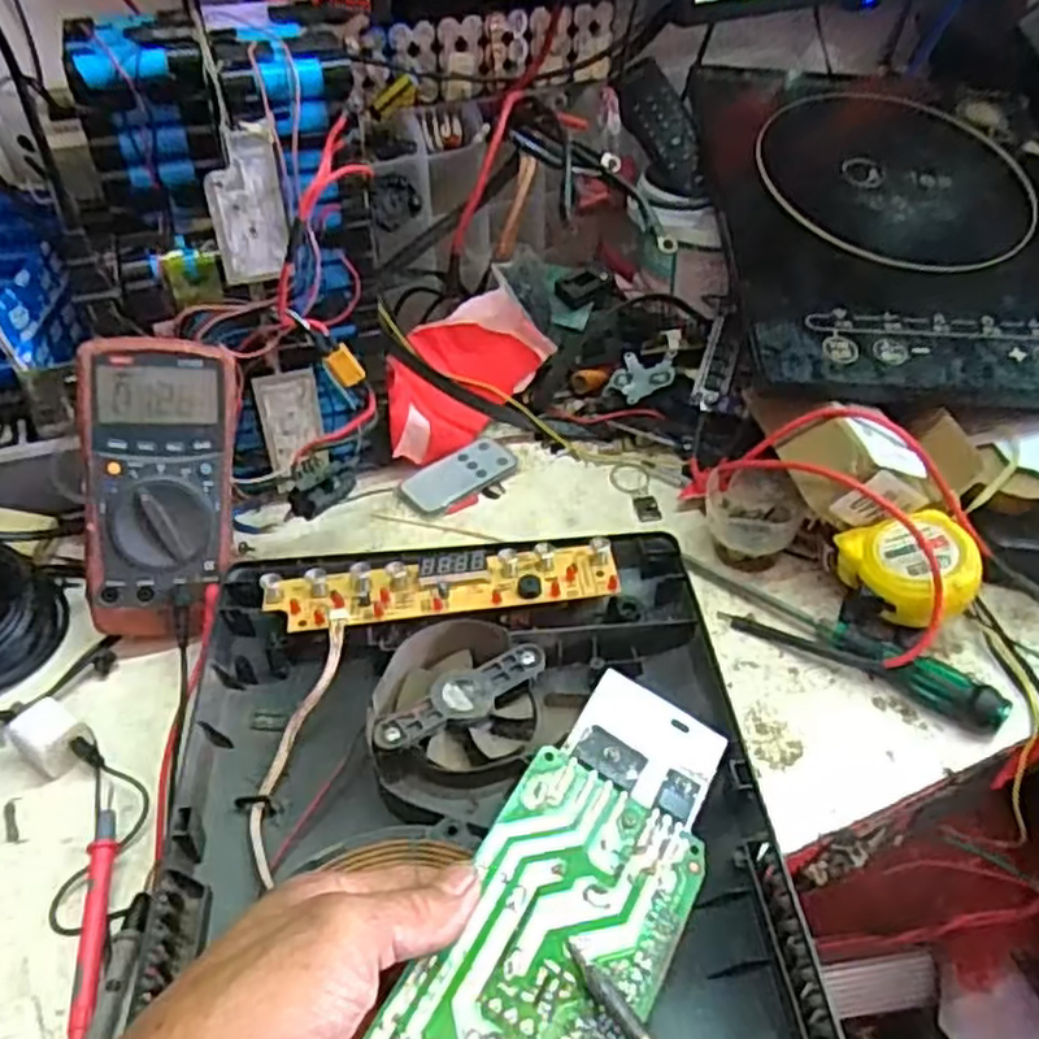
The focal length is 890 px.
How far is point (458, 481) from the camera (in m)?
0.650
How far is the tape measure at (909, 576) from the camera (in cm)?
51.9
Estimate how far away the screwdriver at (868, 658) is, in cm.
51.7
